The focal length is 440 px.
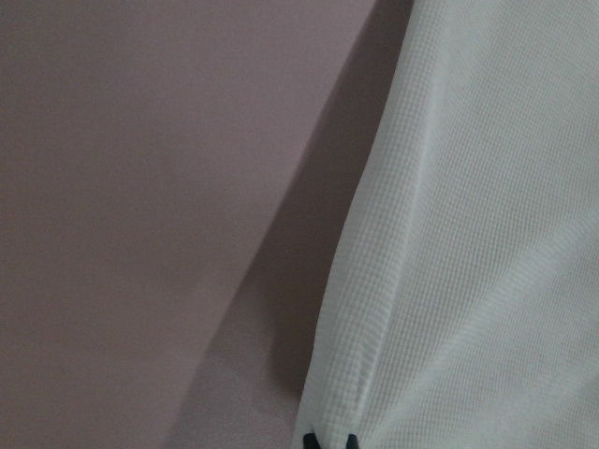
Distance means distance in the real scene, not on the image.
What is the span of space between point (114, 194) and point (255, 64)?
0.080 m

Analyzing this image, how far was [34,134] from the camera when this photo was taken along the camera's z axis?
16.6cm

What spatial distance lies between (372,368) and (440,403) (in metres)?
0.062

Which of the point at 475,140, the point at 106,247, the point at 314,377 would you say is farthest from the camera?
the point at 475,140

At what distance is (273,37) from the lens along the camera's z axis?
190mm

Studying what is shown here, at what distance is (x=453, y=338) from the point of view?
19.0 cm

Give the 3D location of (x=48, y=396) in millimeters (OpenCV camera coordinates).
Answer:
(-98, 66, 169)

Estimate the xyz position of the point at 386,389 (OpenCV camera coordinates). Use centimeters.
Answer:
(3.4, 6.4, 17.2)

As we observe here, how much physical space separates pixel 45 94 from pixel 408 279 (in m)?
0.163

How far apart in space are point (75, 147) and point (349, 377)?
13.5 cm

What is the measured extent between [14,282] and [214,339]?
0.080 m

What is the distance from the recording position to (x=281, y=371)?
19.2cm

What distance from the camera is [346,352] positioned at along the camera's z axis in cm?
14.9

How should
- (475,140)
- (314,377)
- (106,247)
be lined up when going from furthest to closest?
(475,140), (106,247), (314,377)

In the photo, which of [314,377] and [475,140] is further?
[475,140]

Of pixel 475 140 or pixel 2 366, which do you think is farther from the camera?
pixel 475 140

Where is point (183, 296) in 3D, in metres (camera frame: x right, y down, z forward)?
(-0.048, 0.029, 0.182)

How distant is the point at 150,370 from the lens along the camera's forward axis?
0.179 meters

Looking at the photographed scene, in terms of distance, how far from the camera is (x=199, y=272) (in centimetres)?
18.3

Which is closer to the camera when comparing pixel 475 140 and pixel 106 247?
pixel 106 247

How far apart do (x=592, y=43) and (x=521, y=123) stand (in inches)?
2.60

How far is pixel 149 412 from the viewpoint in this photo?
178 mm

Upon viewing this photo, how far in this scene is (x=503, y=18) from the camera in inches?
8.35
